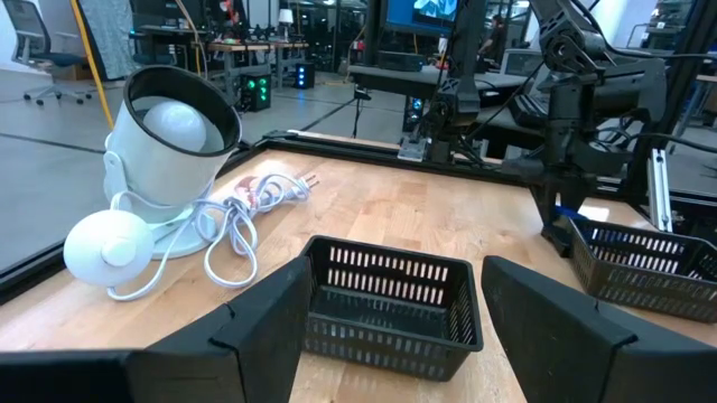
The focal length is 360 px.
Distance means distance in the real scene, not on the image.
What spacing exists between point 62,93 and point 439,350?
17.679 feet

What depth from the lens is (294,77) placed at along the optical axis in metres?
4.52

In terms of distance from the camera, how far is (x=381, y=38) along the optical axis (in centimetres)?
120.3

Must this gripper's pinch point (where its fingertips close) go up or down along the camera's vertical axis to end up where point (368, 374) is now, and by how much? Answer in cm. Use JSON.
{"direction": "down", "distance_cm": 11.4}

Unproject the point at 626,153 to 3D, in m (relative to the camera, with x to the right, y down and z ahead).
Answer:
(0.339, -0.066, 0.459)

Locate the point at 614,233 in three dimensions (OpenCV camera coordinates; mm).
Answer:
(317, 35, 450)

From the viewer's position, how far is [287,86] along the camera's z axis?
469.1 centimetres

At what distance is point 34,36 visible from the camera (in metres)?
3.88

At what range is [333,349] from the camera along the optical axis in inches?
11.13

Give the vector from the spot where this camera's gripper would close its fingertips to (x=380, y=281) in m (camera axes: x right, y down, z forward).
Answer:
(0.008, 0.055, 0.242)

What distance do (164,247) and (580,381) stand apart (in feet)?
1.39

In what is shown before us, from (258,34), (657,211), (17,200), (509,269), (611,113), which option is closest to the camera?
(509,269)

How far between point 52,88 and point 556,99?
17.626 ft

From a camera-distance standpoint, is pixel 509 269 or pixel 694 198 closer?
pixel 509 269

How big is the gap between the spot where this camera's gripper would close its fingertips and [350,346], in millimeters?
188

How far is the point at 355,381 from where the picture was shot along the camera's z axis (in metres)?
0.28

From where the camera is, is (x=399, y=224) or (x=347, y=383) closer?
(x=347, y=383)

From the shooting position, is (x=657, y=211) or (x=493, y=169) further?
(x=493, y=169)

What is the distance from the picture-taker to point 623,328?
6.2 centimetres

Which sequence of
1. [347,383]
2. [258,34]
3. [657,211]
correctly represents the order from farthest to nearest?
[258,34]
[657,211]
[347,383]

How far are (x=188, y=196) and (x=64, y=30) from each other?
501.0 cm

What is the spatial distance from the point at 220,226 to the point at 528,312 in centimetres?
42.3

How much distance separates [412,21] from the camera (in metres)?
1.18

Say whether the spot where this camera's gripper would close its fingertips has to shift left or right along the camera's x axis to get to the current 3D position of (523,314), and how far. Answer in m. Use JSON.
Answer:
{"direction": "right", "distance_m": 0.027}

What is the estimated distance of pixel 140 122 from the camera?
31.7 cm

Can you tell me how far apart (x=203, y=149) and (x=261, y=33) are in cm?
430.8

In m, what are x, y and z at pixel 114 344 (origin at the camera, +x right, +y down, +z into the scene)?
(-0.199, 0.112, 0.289)
